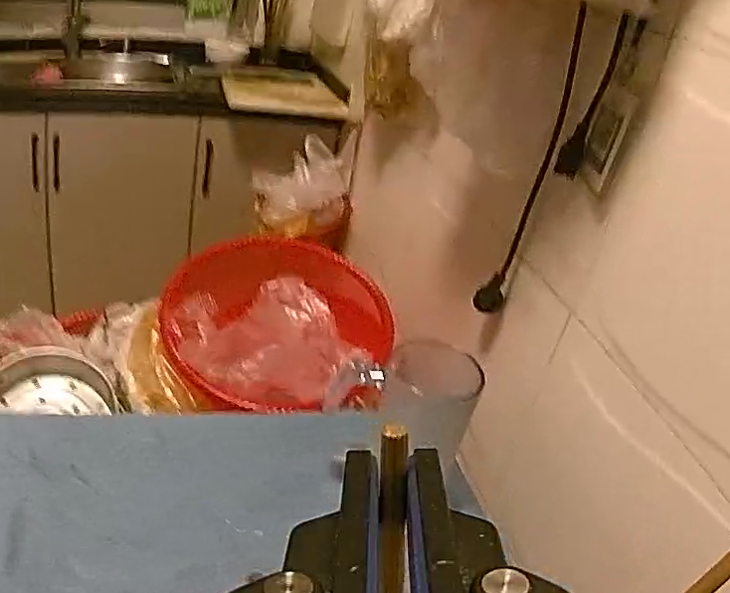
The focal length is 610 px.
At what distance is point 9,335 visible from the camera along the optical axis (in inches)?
32.58

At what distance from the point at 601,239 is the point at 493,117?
0.170 meters

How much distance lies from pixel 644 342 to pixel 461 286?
0.359 metres

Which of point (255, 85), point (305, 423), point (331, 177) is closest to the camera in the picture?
point (305, 423)

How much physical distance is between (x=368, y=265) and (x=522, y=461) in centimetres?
61.0

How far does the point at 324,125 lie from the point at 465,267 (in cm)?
67.7

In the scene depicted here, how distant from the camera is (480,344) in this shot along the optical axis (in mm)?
776

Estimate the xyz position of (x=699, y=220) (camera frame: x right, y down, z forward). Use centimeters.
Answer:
(27.2, -6.3, 44.1)

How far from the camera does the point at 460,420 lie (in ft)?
1.557

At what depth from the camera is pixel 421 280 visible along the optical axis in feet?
3.170

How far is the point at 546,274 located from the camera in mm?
649

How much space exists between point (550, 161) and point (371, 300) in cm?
37.2

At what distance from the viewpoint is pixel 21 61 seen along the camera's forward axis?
4.613 ft

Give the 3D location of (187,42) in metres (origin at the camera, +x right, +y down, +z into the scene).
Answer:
(-0.531, -0.758, 1.655)

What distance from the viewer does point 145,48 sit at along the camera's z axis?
1592 mm

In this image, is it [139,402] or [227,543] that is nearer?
[227,543]

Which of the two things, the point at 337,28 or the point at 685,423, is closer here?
the point at 685,423

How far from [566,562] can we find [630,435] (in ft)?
0.561

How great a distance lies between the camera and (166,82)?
4.442 ft

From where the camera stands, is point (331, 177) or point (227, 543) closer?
point (227, 543)

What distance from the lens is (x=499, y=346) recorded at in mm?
735

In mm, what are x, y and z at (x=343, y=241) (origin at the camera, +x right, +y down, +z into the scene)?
(-47, -122, 1344)

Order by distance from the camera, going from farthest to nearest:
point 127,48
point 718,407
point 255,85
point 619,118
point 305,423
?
point 127,48
point 255,85
point 305,423
point 619,118
point 718,407
